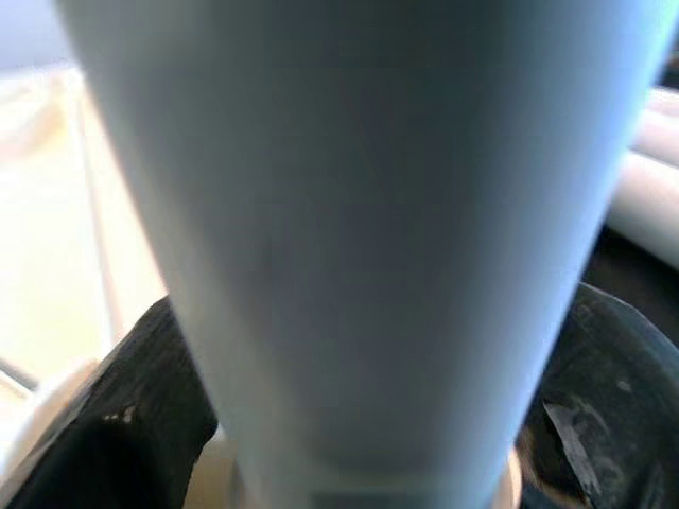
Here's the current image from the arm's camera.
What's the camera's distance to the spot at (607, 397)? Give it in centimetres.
6.3 cm
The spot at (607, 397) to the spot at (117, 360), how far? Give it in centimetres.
7.3 cm
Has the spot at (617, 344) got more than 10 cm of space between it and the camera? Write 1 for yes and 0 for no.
0
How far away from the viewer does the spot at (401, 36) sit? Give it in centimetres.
4.3 cm
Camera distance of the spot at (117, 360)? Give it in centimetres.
6.3 cm
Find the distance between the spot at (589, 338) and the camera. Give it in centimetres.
6.5 cm
